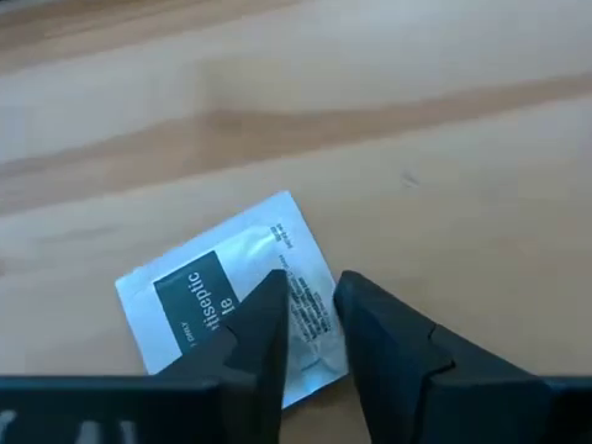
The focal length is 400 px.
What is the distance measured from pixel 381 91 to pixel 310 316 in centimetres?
5.4

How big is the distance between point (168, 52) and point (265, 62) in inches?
1.04

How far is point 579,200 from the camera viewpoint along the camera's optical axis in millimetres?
83

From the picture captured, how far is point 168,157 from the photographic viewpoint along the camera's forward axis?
0.311ft

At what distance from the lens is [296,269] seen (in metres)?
0.09

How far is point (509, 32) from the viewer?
0.09 m

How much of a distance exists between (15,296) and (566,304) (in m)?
0.12

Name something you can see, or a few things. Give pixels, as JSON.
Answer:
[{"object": "antiseptic packet", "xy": [233, 296]}]

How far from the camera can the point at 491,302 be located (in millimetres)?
81

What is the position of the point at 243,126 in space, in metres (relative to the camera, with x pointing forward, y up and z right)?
(0.094, 0.022, -0.012)

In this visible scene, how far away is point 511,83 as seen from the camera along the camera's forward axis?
0.09 m

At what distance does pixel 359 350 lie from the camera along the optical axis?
7.6cm

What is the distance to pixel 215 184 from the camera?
0.09 m

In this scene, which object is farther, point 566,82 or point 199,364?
point 566,82

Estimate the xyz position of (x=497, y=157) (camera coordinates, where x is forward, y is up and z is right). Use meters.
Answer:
(0.087, 0.014, 0.043)

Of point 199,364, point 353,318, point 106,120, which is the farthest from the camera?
point 106,120

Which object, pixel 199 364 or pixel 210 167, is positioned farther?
pixel 210 167

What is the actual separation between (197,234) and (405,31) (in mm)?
68
